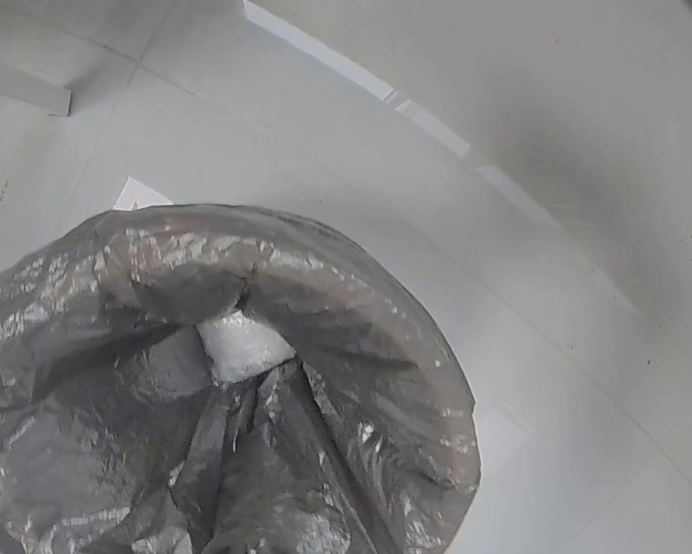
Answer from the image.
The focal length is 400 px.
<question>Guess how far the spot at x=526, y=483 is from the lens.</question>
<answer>0.473 m</answer>
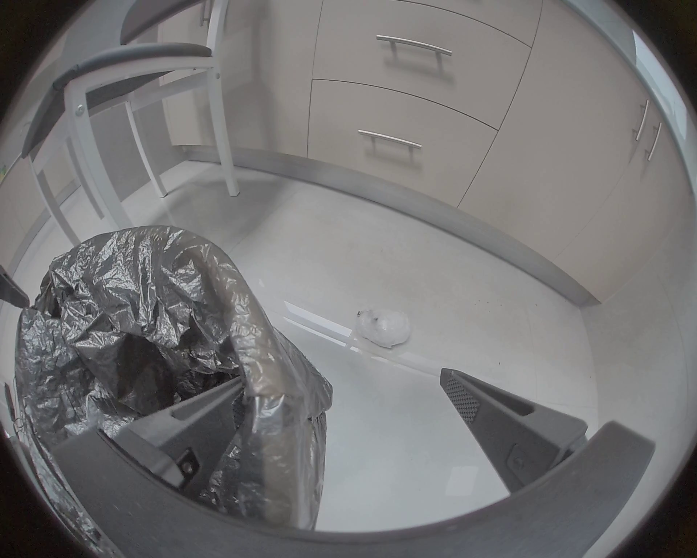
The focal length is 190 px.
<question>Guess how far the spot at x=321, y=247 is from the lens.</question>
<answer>0.441 m</answer>
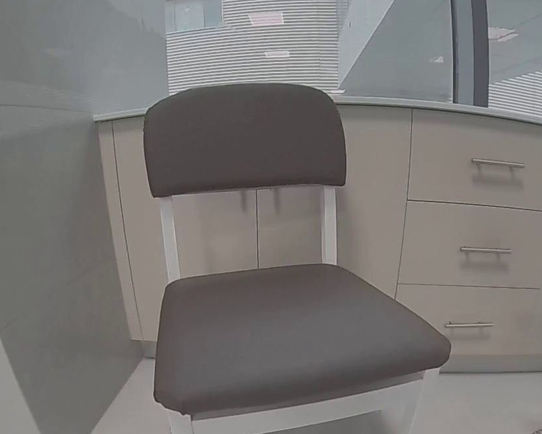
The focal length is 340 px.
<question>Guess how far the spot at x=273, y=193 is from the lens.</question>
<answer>0.872 m</answer>
